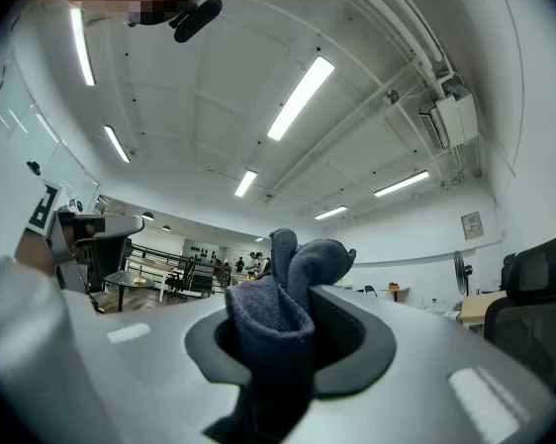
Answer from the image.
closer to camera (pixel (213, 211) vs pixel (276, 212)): Pixel (213, 211)
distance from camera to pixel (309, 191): 4.3 m
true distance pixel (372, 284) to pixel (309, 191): 3.5 m
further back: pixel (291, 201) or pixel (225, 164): Pixel (291, 201)
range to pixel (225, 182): 4.7 m
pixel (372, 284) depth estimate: 3.9 m
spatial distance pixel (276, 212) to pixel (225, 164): 2.5 m
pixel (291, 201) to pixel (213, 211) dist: 2.5 m
